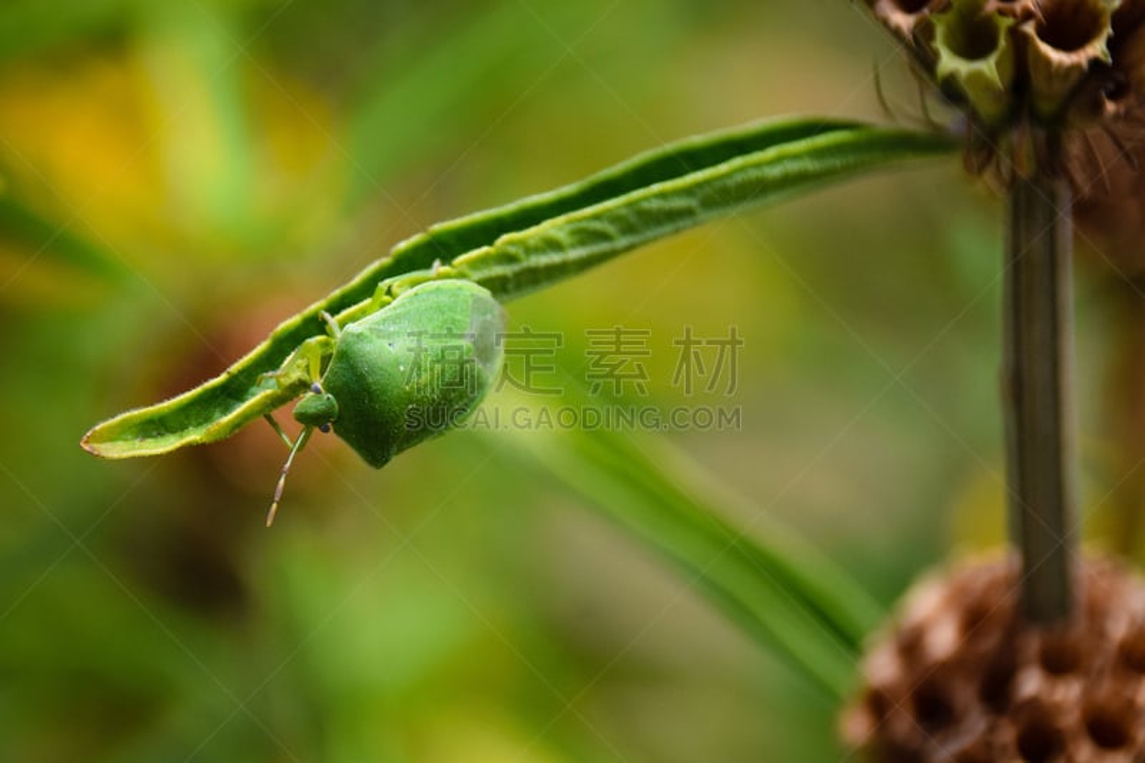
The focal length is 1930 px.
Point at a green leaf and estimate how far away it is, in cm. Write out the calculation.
Location: (533, 255)
Endpoints: (89, 434), (933, 133)
Apparent size = √((933 - 89)² + (434 - 133)²) = 896 px
Real size ≈ 5.3 cm
Distance from the camera = focal length × real size / apparent size = 1930 × 5.3 / 896 = 11.4 cm
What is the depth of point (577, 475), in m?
0.146
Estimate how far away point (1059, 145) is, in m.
0.116
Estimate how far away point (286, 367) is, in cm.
11.3
